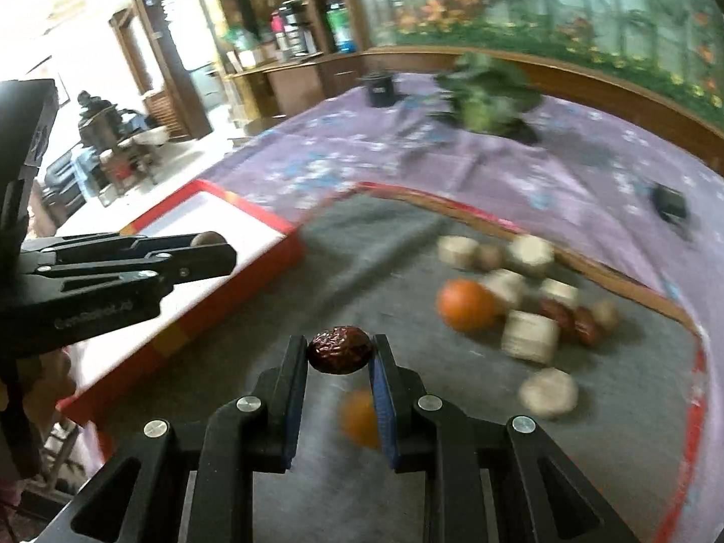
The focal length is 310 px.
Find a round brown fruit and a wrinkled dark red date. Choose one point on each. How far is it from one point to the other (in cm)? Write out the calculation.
Round brown fruit: pixel (587, 329), depth ≈ 14.6 cm
Wrinkled dark red date: pixel (341, 350), depth ≈ 11.1 cm
Difference in the image plane ≈ 16.1 cm
Depth difference = 14.6 - 11.1 = 3.5 cm
Distance = √(difference in the image plane² + depth difference²) = √(16.1² + 3.5²) = 16.5 cm
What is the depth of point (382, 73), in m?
0.492
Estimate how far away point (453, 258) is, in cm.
21.9
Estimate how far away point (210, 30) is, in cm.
164.2
